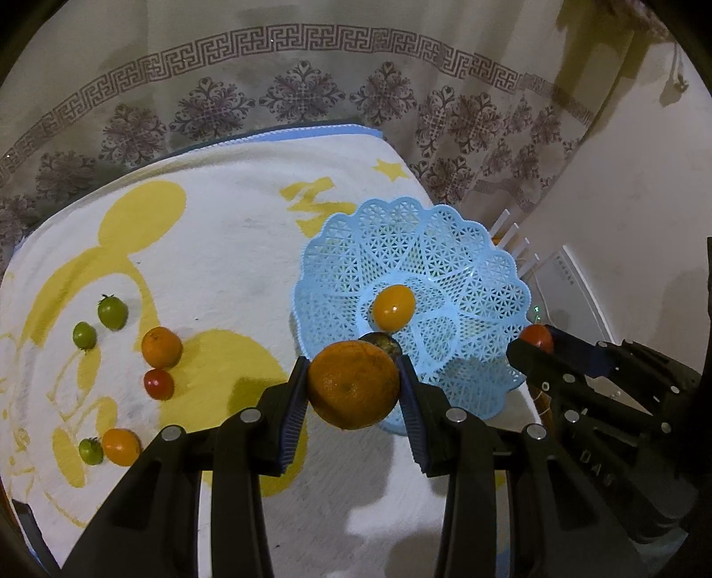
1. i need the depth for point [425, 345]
approx. 24.7 cm
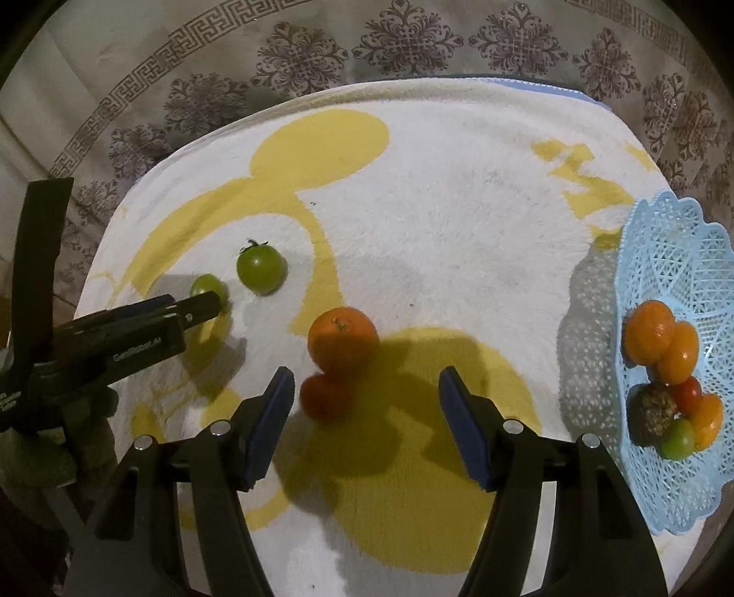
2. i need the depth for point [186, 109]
approx. 31.5 cm
